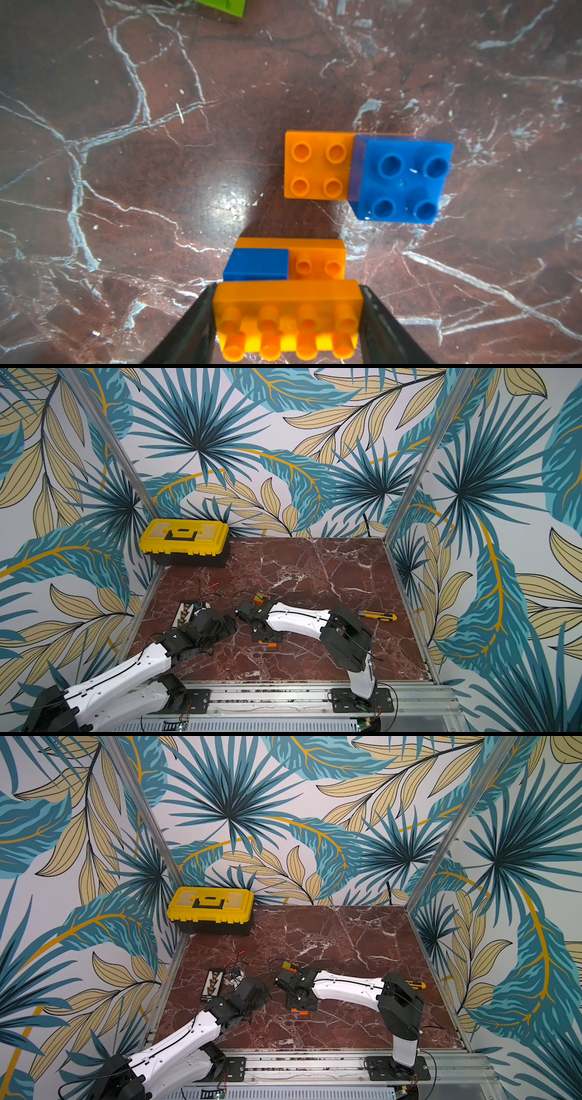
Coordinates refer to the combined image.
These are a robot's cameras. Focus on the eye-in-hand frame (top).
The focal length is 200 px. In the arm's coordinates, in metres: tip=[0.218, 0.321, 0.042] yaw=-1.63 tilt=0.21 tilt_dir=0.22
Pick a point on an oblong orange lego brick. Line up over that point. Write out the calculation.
Oblong orange lego brick: pixel (285, 291)
Going straight down, the gripper lands at: (287, 295)
Offset right in the image ≈ 0.000 m
Offset up in the image ≈ 0.008 m
Image right, in the arm's axes = (cos(yaw), sin(yaw)) = (cos(-1.63), sin(-1.63)) = (-0.059, -0.998)
Image up, in the arm's axes = (-sin(yaw), cos(yaw)) = (0.998, -0.059)
Move = offset right × image right + offset up × image up = 0.000 × (-0.059, -0.998) + 0.008 × (0.998, -0.059) = (0.008, 0.000) m
Goal = tip + move = (0.218, 0.321) + (0.008, 0.000) = (0.226, 0.321) m
Distance to move = √(0.008² + 0.000²) = 0.008 m
Lined up before the move (within 0.02 m)? 0.008 < 0.02, so yes
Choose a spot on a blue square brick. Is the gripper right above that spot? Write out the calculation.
Blue square brick: pixel (368, 176)
Going straight down, the gripper lands at: (287, 295)
Offset right in the image ≈ 0.032 m
Offset up in the image ≈ 0.053 m
Image right, in the arm's axes = (cos(yaw), sin(yaw)) = (cos(-1.63), sin(-1.63)) = (-0.059, -0.998)
Image up, in the arm's axes = (-sin(yaw), cos(yaw)) = (0.998, -0.059)
Move = offset right × image right + offset up × image up = 0.032 × (-0.059, -0.998) + 0.053 × (0.998, -0.059) = (0.051, -0.035) m
Goal = tip + move = (0.218, 0.321) + (0.051, -0.035) = (0.269, 0.286) m
Distance to move = √(0.051² + (-0.035)²) = 0.062 m
Lined up (within 0.02 m)? 0.062 ≥ 0.02, so no
